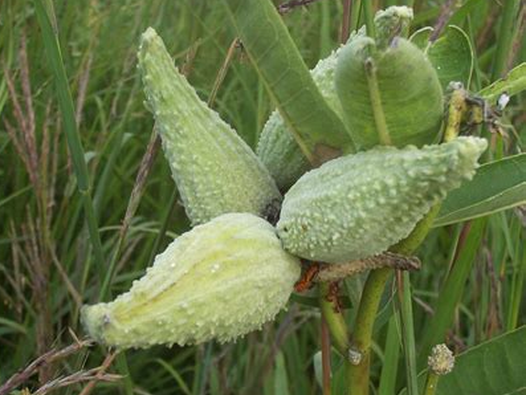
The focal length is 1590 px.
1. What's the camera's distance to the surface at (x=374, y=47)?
61.5 cm
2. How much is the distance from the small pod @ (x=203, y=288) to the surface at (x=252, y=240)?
3.3 cm
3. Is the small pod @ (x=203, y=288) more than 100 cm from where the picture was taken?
No
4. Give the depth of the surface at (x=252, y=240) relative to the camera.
65.0 cm
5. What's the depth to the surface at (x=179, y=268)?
63.1 cm
